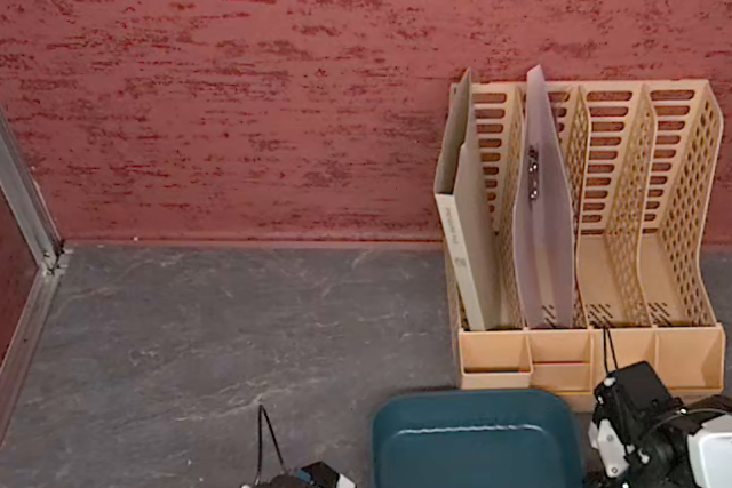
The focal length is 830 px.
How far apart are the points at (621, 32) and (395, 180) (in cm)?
36.1
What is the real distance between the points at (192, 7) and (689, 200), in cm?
67.9
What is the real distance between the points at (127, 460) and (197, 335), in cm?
20.2
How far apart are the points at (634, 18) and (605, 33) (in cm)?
3.6
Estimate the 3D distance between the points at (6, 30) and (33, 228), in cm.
31.6
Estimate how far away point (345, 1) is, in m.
0.961
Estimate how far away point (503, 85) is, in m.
1.041
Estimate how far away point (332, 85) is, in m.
1.054
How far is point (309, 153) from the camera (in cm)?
114.1
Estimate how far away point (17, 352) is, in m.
1.166
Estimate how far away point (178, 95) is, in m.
1.062
